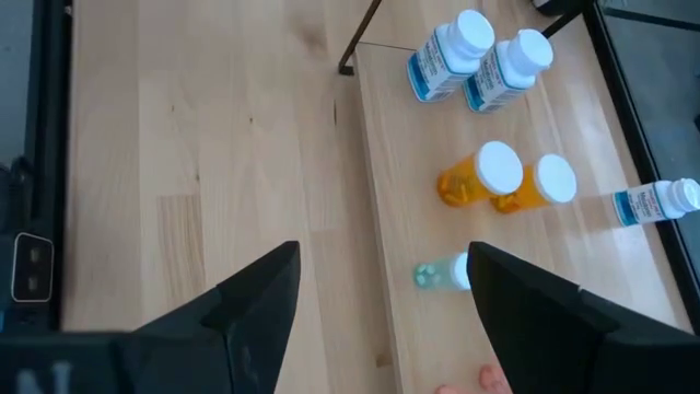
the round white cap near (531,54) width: 40 millimetres
